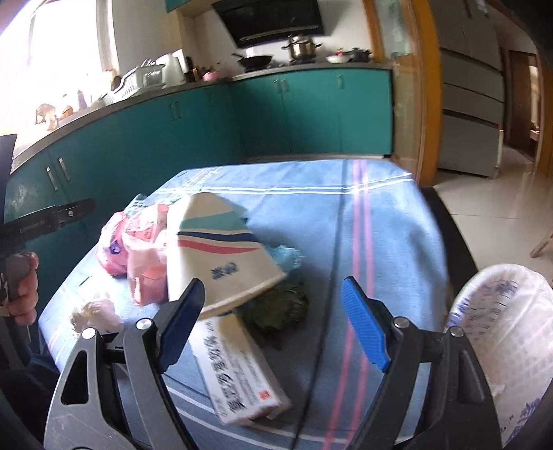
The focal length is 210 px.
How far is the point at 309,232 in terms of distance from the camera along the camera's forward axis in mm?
251

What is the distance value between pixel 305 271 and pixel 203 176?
35.3 cm

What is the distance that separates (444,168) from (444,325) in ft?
5.813

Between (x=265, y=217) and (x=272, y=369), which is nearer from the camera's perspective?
(x=272, y=369)

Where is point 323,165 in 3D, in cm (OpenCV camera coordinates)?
(9.5, -11.2, 39.1)

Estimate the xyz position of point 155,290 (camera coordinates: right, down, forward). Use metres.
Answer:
(-0.108, 0.060, 0.165)

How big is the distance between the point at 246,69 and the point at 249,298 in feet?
6.582

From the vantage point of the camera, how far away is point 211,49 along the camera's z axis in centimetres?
163.0

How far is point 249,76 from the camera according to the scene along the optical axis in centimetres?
139.2

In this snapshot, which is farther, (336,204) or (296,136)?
(296,136)

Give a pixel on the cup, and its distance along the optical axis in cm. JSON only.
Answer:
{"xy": [221, 256], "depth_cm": 14.6}

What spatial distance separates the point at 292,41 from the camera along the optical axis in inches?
50.65

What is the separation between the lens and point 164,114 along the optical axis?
89.8cm

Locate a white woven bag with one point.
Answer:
(505, 339)

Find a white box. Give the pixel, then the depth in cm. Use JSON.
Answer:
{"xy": [238, 367], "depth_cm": 11.4}

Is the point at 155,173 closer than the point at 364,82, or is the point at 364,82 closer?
the point at 155,173

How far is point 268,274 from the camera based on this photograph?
156mm

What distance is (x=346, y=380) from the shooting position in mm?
116

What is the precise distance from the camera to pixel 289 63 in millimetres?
1464

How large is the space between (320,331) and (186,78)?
1.510 meters
